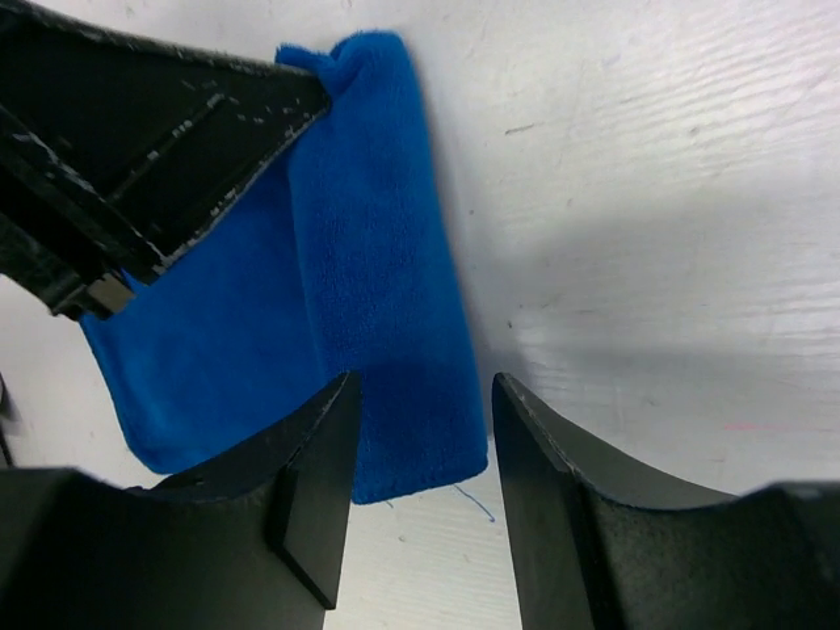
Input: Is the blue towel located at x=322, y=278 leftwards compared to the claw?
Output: yes
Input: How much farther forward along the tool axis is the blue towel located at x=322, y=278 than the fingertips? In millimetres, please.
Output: 48 mm
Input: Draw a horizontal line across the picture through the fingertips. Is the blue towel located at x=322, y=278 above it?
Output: yes
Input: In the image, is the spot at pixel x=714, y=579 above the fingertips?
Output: no
